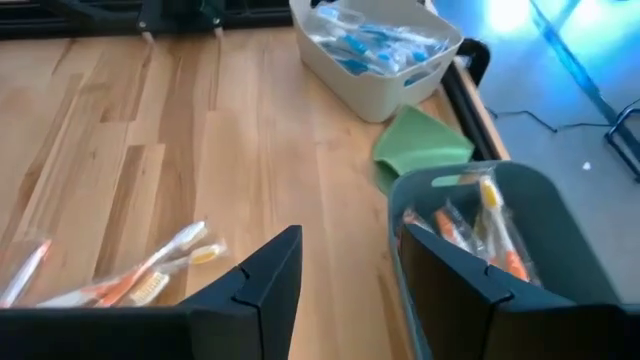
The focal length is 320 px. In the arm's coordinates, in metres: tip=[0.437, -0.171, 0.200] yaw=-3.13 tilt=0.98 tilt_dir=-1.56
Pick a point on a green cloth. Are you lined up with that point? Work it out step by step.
Green cloth: at (418, 144)
Going straight down, the gripper lands at: (337, 339)
Error right in the image ≈ 0.094 m
Error up in the image ≈ 0.200 m
Image right, in the arm's axes = (cos(yaw), sin(yaw)) = (cos(-3.13), sin(-3.13)) = (-1.000, -0.012)
Image up, in the arm's axes = (-sin(yaw), cos(yaw)) = (0.012, -1.000)
Move = error right × image right + error up × image up = 0.094 × (-1.000, -0.012) + 0.200 × (0.012, -1.000) = (-0.092, -0.201) m
Goal = tip + move = (0.437, -0.171) + (-0.092, -0.201) = (0.345, -0.372) m
Length of the move = √((-0.092)² + (-0.201)²) = 0.221 m
Lined up (within 0.02 m)? 0.221 ≥ 0.02, so no
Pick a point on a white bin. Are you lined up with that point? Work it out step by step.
White bin: at (372, 93)
Going straight down, the gripper lands at: (337, 339)
Error right in the image ≈ 0.041 m
Error up in the image ≈ 0.242 m
Image right, in the arm's axes = (cos(yaw), sin(yaw)) = (cos(-3.13), sin(-3.13)) = (-1.000, -0.012)
Image up, in the arm's axes = (-sin(yaw), cos(yaw)) = (0.012, -1.000)
Move = error right × image right + error up × image up = 0.041 × (-1.000, -0.012) + 0.242 × (0.012, -1.000) = (-0.038, -0.242) m
Goal = tip + move = (0.437, -0.171) + (-0.038, -0.242) = (0.399, -0.413) m
Length of the move = √((-0.038)² + (-0.242)²) = 0.245 m
Lined up (within 0.02 m)? 0.245 ≥ 0.02, so no
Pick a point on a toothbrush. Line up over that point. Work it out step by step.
Toothbrush: at (18, 283)
Going straight down, the gripper lands at: (337, 339)
Error right in the image ≈ -0.290 m
Error up in the image ≈ 0.041 m
Image right, in the arm's axes = (cos(yaw), sin(yaw)) = (cos(-3.13), sin(-3.13)) = (-1.000, -0.012)
Image up, in the arm's axes = (-sin(yaw), cos(yaw)) = (0.012, -1.000)
Move = error right × image right + error up × image up = -0.290 × (-1.000, -0.012) + 0.041 × (0.012, -1.000) = (0.290, -0.038) m
Goal = tip + move = (0.437, -0.171) + (0.290, -0.038) = (0.727, -0.209) m
Length of the move = √(0.290² + (-0.038)²) = 0.292 m
Already lined up (within 0.02 m)? 0.292 ≥ 0.02, so no
